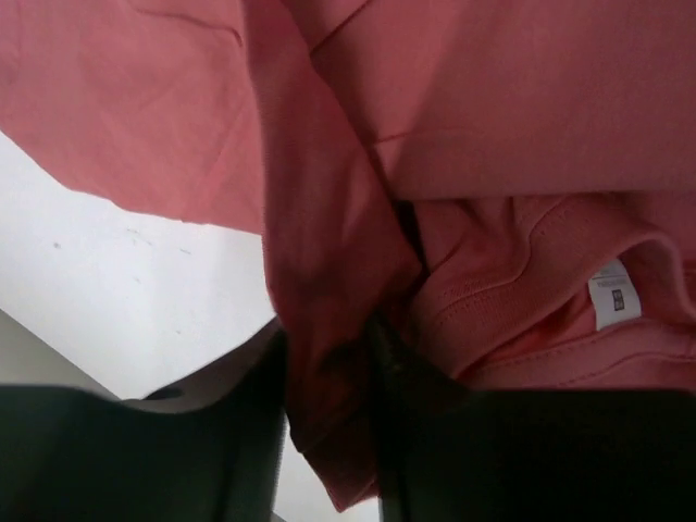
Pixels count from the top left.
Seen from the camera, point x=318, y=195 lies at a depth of 12 cm.
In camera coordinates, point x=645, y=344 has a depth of 12 cm.
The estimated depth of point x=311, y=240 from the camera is 12 cm.
